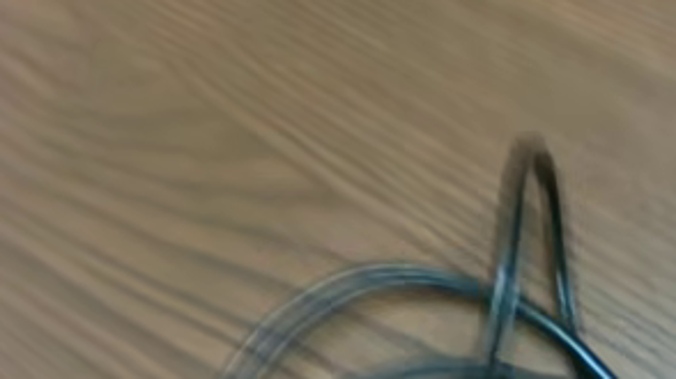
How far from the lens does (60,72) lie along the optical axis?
0.292 meters

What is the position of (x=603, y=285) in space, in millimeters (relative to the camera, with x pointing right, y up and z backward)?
(73, -27, -199)

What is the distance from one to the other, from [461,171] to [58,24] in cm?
17.7

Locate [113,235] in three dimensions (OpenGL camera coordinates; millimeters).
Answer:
(-72, -15, -249)

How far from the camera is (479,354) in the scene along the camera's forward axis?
0.199 metres

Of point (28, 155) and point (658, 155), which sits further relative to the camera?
point (28, 155)

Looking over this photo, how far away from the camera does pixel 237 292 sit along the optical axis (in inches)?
8.93

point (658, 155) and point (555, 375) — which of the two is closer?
point (555, 375)

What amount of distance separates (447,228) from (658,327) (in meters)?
0.065

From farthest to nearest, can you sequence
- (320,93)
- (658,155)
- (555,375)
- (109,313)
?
1. (320,93)
2. (109,313)
3. (658,155)
4. (555,375)

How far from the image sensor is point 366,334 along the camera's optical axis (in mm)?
210

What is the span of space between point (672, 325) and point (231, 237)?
5.19 inches

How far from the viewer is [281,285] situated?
22.4 centimetres

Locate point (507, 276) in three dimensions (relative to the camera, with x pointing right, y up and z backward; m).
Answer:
(0.048, -0.025, -0.207)

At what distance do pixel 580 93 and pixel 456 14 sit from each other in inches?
2.12

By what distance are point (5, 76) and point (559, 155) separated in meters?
0.211

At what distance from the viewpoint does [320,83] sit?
0.845 ft

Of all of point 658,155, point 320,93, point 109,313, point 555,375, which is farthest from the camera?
point 320,93

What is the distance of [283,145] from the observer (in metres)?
0.249

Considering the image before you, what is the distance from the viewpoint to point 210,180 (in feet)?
0.820

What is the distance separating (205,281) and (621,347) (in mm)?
123

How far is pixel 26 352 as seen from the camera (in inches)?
9.29

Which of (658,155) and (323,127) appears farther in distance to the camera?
(323,127)
